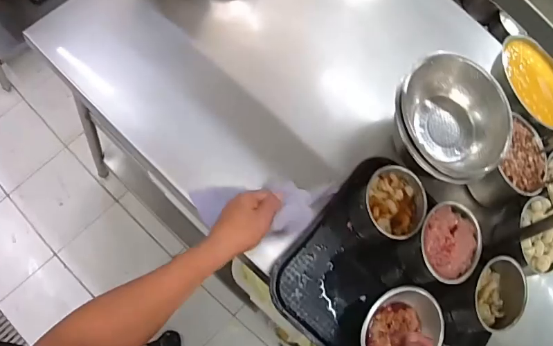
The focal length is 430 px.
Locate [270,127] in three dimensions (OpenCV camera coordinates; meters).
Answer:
(-0.012, -0.088, 0.846)

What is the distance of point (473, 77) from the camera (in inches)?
30.15

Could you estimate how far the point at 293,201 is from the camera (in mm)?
641

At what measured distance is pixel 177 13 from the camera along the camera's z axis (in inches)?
33.12

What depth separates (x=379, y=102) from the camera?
1025 millimetres

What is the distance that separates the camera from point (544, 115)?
2.757 ft

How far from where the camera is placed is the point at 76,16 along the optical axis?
79.9cm

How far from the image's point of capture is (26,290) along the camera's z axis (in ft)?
4.37

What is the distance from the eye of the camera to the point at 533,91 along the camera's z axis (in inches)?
33.89

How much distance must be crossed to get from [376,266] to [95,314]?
0.59m

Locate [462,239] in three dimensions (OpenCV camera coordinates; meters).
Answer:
(0.333, 0.123, 0.699)

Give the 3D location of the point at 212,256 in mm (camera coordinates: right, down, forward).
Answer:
(-79, 107, 539)

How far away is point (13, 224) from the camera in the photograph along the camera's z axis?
1372mm
